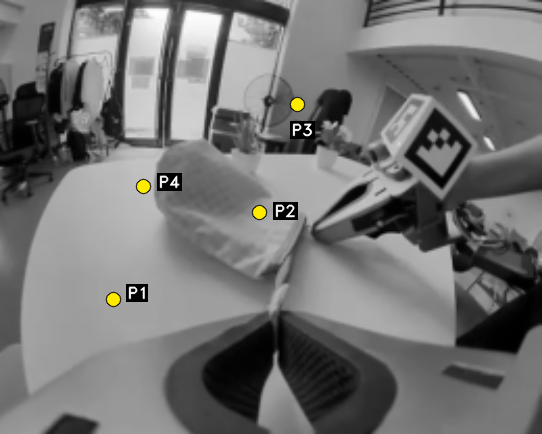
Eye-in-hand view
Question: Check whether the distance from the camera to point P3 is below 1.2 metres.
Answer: No.

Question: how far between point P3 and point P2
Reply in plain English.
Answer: The distance is about 3.402 metres.

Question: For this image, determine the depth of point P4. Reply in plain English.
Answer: The camera is 0.272 metres from point P4.

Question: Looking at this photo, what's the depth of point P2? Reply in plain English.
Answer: About 0.227 metres.

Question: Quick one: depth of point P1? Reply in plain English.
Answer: It's roughly 0.115 metres from the lens.

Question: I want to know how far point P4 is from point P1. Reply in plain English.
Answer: Looks like 0.212 metres.

